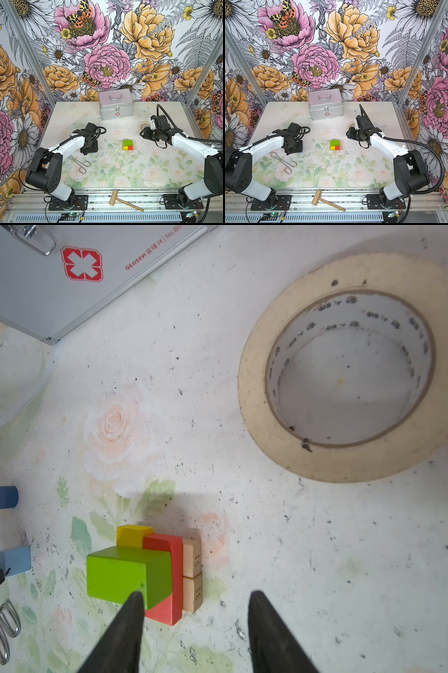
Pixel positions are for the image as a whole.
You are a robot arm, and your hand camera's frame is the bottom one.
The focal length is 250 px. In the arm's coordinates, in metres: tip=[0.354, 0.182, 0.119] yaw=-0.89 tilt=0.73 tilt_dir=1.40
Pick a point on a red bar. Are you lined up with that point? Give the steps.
Red bar: at (177, 583)
Where the gripper would land, going straight down: (267, 541)
Gap right in the image: about -0.065 m
Gap up in the image: about -0.032 m
Image right, in the arm's axes = (cos(yaw), sin(yaw)) = (cos(-0.89), sin(-0.89)) = (0.629, -0.777)
Image up, in the arm's axes = (-sin(yaw), cos(yaw)) = (0.777, 0.629)
Move = gap right * image right + gap up * image up = -0.065 * (0.629, -0.777) + (-0.032) * (0.777, 0.629) = (-0.066, 0.030) m
Goal = tip + move = (0.354, 0.182) + (-0.066, 0.030) = (0.288, 0.212) m
Distance to move = sqrt((-0.066)^2 + 0.030^2) = 0.072 m
Lined up (within 0.02 m)? 0.072 >= 0.02, so no
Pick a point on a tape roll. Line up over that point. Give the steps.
Tape roll: at (364, 366)
Where the gripper would land, going straight down: (267, 541)
Gap right in the image: about 0.065 m
Gap up in the image: about 0.112 m
Image right, in the arm's axes = (cos(yaw), sin(yaw)) = (cos(-0.89), sin(-0.89)) = (0.629, -0.777)
Image up, in the arm's axes = (-sin(yaw), cos(yaw)) = (0.777, 0.629)
Move = gap right * image right + gap up * image up = 0.065 * (0.629, -0.777) + 0.112 * (0.777, 0.629) = (0.128, 0.020) m
Goal = tip + move = (0.354, 0.182) + (0.128, 0.020) = (0.482, 0.202) m
Distance to move = sqrt(0.128^2 + 0.020^2) = 0.130 m
Already lined up (within 0.02 m)? 0.130 >= 0.02, so no
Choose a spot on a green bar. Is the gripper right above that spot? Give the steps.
Green bar: at (129, 576)
Where the gripper would land, going straight down: (267, 541)
Gap right in the image: about -0.079 m
Gap up in the image: about -0.018 m
Image right, in the arm's axes = (cos(yaw), sin(yaw)) = (cos(-0.89), sin(-0.89)) = (0.629, -0.777)
Image up, in the arm's axes = (-sin(yaw), cos(yaw)) = (0.777, 0.629)
Move = gap right * image right + gap up * image up = -0.079 * (0.629, -0.777) + (-0.018) * (0.777, 0.629) = (-0.064, 0.050) m
Goal = tip + move = (0.354, 0.182) + (-0.064, 0.050) = (0.290, 0.232) m
Distance to move = sqrt((-0.064)^2 + 0.050^2) = 0.081 m
Lined up (within 0.02 m)? 0.081 >= 0.02, so no
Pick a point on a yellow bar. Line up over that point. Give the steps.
Yellow bar: at (133, 535)
Where the gripper would land, going straight down: (267, 541)
Gap right in the image: about -0.105 m
Gap up in the image: about 0.000 m
Image right, in the arm's axes = (cos(yaw), sin(yaw)) = (cos(-0.89), sin(-0.89)) = (0.629, -0.777)
Image up, in the arm's axes = (-sin(yaw), cos(yaw)) = (0.777, 0.629)
Move = gap right * image right + gap up * image up = -0.105 * (0.629, -0.777) + 0.000 * (0.777, 0.629) = (-0.066, 0.082) m
Goal = tip + move = (0.354, 0.182) + (-0.066, 0.082) = (0.288, 0.264) m
Distance to move = sqrt((-0.066)^2 + 0.082^2) = 0.105 m
Already lined up (within 0.02 m)? 0.105 >= 0.02, so no
